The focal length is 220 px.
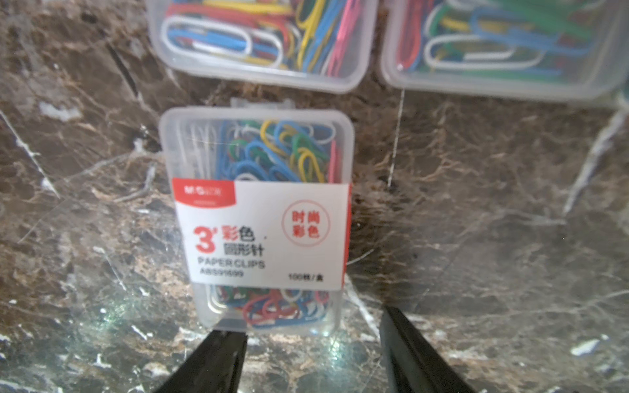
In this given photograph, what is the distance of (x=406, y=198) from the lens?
8.3 cm

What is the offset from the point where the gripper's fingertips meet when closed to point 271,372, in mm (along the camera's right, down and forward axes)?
(-24, 40, 25)

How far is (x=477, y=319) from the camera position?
9.8 centimetres

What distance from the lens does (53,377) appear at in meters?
0.136

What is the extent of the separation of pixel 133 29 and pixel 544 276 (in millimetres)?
173

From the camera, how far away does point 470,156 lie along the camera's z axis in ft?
0.250

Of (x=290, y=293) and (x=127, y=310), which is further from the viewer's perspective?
(x=127, y=310)

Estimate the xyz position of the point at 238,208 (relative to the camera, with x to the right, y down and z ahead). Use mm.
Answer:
(-21, 3, 61)

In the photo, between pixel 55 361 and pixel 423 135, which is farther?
pixel 55 361

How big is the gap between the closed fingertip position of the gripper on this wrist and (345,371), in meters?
0.044

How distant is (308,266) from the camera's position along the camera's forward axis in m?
0.066

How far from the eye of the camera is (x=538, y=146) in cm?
7.4

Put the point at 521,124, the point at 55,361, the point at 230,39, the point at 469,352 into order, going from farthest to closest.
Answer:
the point at 55,361 → the point at 469,352 → the point at 521,124 → the point at 230,39

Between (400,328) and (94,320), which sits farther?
(94,320)

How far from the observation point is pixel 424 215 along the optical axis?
0.277 feet

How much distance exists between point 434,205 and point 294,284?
0.190ft

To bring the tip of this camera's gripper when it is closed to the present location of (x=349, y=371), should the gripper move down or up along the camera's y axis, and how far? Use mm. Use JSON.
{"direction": "down", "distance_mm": 36}

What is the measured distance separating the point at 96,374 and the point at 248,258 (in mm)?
153

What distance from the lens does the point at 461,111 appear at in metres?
0.072

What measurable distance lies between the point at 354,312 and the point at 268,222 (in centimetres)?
6.7

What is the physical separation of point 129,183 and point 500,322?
16.9cm

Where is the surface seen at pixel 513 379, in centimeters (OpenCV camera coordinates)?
(9.9, 8.5, 10.8)

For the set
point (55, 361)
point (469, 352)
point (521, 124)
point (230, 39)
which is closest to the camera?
point (230, 39)

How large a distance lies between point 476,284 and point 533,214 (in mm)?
33

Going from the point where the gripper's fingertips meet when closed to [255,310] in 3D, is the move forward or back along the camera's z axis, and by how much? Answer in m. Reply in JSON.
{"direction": "back", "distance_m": 0.022}

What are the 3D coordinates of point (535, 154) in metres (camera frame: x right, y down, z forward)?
(0.075, -0.013, 0.074)

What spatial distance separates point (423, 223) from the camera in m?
0.086
